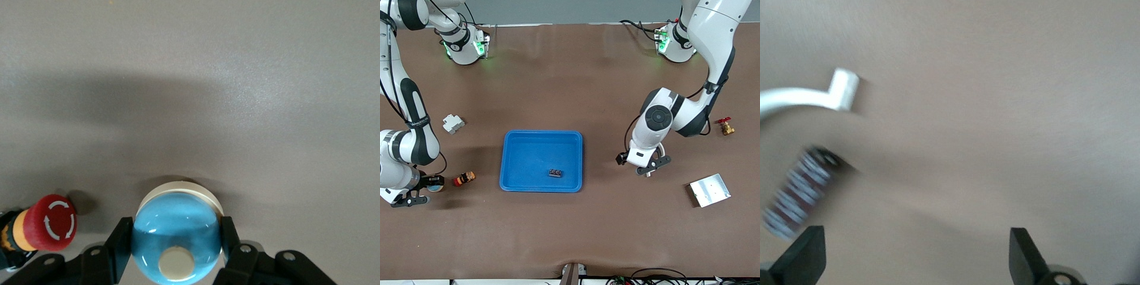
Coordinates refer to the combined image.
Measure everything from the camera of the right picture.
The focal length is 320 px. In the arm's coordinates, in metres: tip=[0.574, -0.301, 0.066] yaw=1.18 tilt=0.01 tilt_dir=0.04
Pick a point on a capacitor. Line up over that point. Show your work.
Capacitor: pixel (800, 193)
Where the gripper would land: (923, 198)
Offset right in the image ≈ -0.081 m
Offset up in the image ≈ 0.015 m
Image right, in the arm's axes = (cos(yaw), sin(yaw)) = (cos(1.18), sin(1.18)) = (0.381, 0.925)
Image up, in the arm's axes = (-sin(yaw), cos(yaw)) = (-0.925, 0.381)
Move = offset right · image right + offset up · image up = -0.081 · (0.381, 0.925) + 0.015 · (-0.925, 0.381) = (-0.045, -0.069) m
New position = tip + move = (0.574, -0.301) + (-0.045, -0.069) = (0.529, -0.370) m
Length of the move = √((-0.045)² + (-0.069)²) = 0.082 m
Lined up before moving (within 0.02 m)? 0.082 ≥ 0.02, so no
